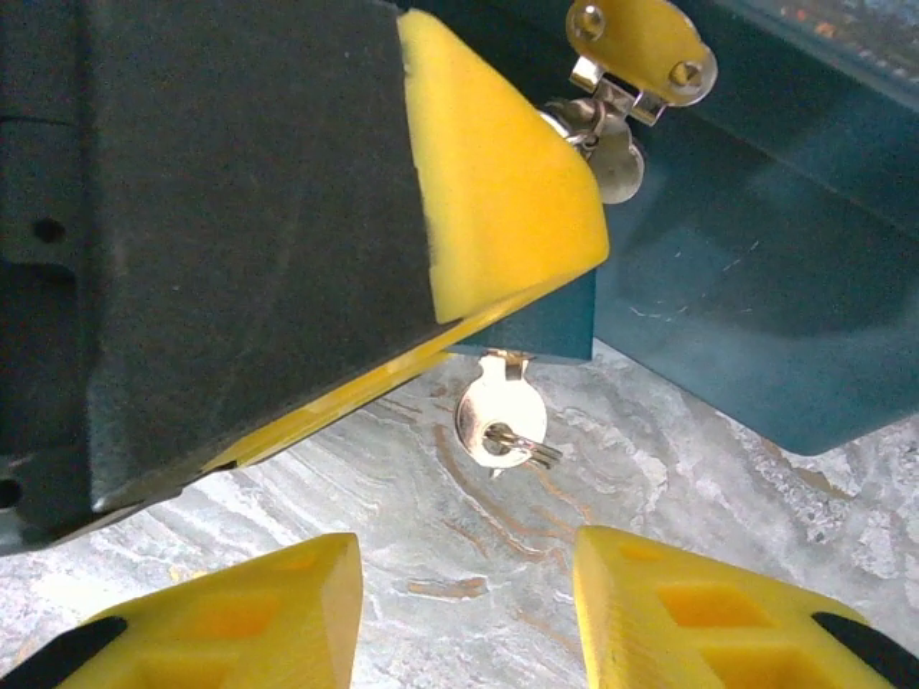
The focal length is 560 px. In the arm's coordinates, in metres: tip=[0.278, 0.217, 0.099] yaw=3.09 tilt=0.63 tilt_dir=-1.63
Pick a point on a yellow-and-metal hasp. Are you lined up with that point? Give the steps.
Yellow-and-metal hasp: at (632, 43)
Where the gripper would land if lowered straight down: (465, 509)
Error right in the image ≈ 0.025 m
Error up in the image ≈ 0.074 m
Image right, in the arm's axes = (cos(yaw), sin(yaw)) = (cos(3.09), sin(3.09)) = (-0.999, 0.052)
Image up, in the arm's axes = (-sin(yaw), cos(yaw)) = (-0.052, -0.999)
Move = error right × image right + error up × image up = 0.025 × (-0.999, 0.052) + 0.074 × (-0.052, -0.999) = (-0.029, -0.073) m
New position = tip + move = (0.278, 0.217) + (-0.029, -0.073) = (0.249, 0.144) m
Length of the move = √((-0.029)² + (-0.073)²) = 0.079 m
Lined up (within 0.02 m)? 0.079 ≥ 0.02, so no
